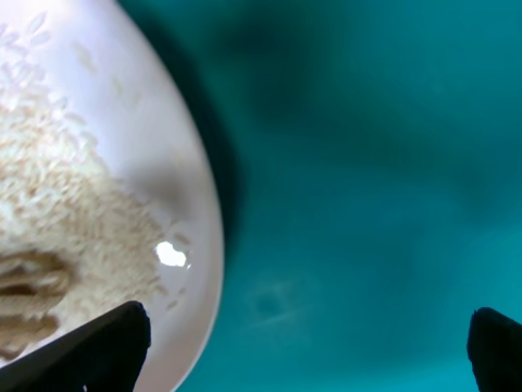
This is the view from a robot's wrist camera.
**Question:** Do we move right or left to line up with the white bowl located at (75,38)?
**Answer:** left

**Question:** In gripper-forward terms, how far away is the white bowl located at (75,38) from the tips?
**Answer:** 4 cm

